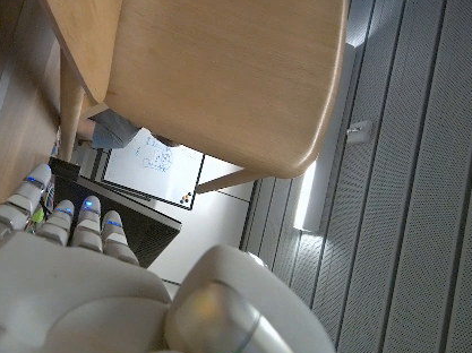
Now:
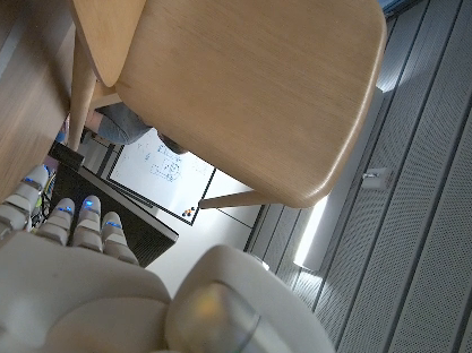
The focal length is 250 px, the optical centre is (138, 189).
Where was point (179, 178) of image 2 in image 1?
[171, 166]
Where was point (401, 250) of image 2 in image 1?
[392, 196]
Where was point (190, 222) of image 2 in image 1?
[189, 207]
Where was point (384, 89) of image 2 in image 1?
[355, 44]
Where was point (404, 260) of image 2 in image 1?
[396, 205]
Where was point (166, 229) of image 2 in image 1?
[168, 219]
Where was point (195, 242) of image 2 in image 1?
[196, 226]
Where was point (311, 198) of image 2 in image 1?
[300, 166]
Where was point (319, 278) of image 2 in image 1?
[320, 237]
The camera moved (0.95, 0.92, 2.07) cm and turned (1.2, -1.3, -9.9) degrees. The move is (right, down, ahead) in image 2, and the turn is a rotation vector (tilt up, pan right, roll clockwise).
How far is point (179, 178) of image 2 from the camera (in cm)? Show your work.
In image 1: (171, 166)
Lens distortion: small
Without the rotation = (171, 166) rotated by (-1.2, 1.3, 9.9) degrees = (180, 178)
Disparity in x = 180 - 179 = 1 px, too small to triangulate
Depth by eye ~ 221.0 cm
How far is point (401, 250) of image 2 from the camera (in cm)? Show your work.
In image 1: (392, 196)
Lens distortion: small
Without the rotation = (392, 196) rotated by (-1.2, 1.3, 9.9) degrees = (399, 247)
Disparity in y = 247 - 250 = -3 px, too small to triangulate
Depth by eye ~ 127.0 cm
